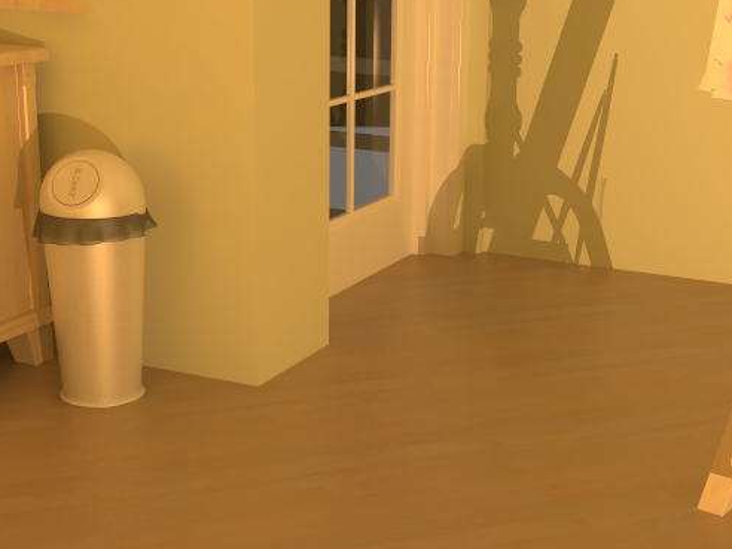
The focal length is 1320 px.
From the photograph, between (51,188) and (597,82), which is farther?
(597,82)

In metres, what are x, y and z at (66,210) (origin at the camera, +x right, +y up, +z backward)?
(-0.60, 0.13, -2.72)

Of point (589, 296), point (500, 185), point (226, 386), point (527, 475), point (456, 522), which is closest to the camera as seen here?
point (456, 522)

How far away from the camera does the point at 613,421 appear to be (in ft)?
9.14

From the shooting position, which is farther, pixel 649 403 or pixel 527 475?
pixel 649 403

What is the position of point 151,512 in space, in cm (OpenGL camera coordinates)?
(-38, -42, -235)

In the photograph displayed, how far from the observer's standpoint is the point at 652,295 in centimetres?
373

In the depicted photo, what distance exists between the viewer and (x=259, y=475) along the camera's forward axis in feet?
8.24

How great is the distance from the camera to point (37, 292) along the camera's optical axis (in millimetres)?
3076

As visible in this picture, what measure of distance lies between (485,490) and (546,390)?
0.57 meters

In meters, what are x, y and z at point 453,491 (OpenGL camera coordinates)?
(0.16, -0.40, -2.44)

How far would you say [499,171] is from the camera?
13.5 ft

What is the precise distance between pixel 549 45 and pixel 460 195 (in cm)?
54

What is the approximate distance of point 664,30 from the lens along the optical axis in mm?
3781

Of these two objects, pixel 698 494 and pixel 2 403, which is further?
pixel 2 403

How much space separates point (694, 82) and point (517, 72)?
1.78 ft

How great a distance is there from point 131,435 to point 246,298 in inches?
16.5

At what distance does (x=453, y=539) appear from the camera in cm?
225

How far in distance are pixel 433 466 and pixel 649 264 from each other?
164 cm

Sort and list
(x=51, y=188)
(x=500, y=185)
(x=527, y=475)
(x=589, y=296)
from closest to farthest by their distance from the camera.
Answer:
(x=527, y=475) < (x=51, y=188) < (x=589, y=296) < (x=500, y=185)

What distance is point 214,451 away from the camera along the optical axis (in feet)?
8.60

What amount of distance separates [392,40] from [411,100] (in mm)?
214

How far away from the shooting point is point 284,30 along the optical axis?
2.89 meters
